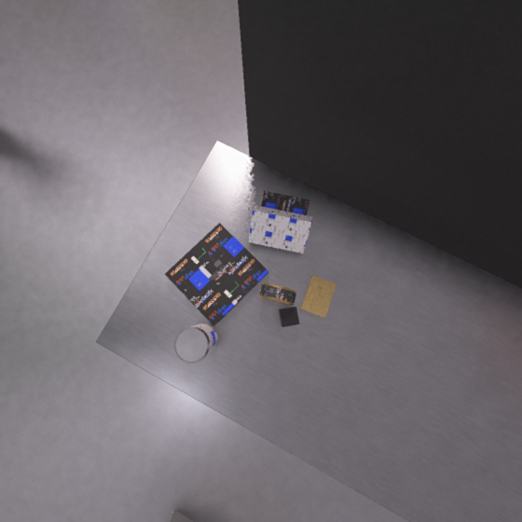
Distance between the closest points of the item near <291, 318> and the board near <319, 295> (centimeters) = 1.4
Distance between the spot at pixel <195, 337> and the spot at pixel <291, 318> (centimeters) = 22.2
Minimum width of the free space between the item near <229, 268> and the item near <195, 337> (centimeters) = 0.7
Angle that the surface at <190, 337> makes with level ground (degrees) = 0
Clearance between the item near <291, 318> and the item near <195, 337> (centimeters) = 15.9
